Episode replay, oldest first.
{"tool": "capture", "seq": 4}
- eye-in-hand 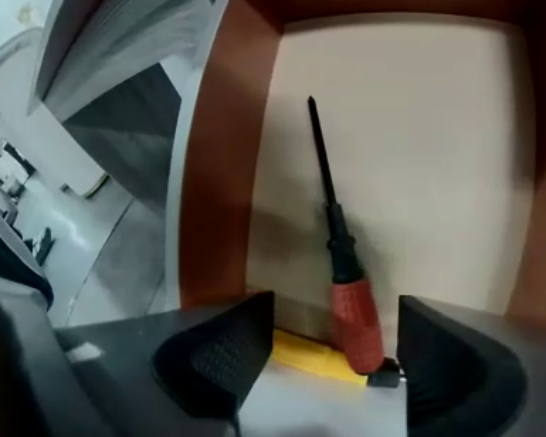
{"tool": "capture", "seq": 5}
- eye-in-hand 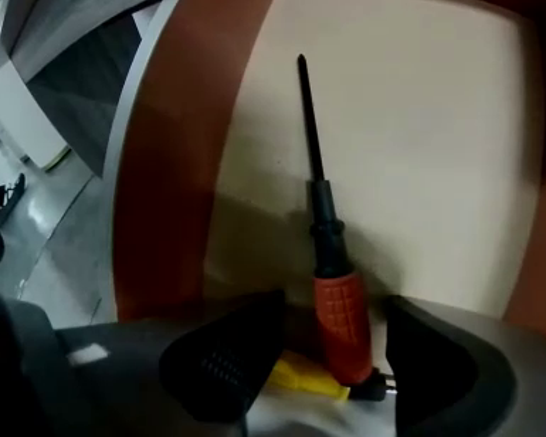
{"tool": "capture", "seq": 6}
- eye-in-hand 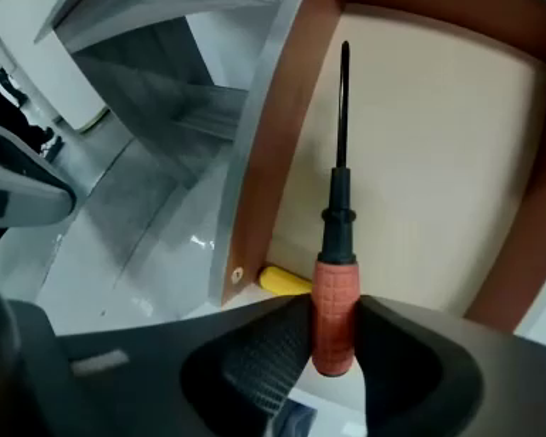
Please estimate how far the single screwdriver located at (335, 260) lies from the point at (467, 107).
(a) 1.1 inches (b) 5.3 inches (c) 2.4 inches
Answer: b
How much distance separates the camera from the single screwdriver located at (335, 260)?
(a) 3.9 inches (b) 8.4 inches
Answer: a
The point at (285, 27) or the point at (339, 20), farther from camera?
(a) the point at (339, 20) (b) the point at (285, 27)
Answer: a
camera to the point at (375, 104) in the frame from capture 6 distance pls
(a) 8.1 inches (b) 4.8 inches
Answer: b
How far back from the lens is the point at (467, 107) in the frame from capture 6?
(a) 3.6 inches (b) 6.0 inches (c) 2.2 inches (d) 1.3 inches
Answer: a
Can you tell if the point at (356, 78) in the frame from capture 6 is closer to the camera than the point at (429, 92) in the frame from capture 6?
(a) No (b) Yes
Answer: a
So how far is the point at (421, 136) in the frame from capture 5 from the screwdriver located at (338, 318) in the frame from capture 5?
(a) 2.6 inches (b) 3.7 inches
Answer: b
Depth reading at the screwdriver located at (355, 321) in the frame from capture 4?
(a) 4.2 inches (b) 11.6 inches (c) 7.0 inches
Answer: a
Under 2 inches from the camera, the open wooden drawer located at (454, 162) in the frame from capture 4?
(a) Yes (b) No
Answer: b
